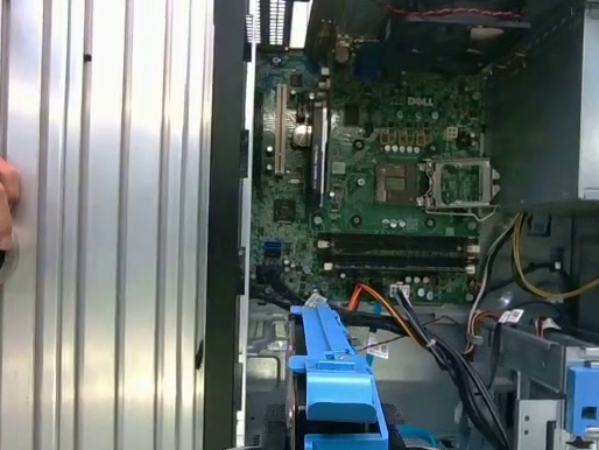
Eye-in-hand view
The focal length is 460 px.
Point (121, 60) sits 47.2cm from the camera.
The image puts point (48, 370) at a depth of 44.9cm.
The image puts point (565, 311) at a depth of 45.8cm.
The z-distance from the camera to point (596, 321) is 43.4cm.
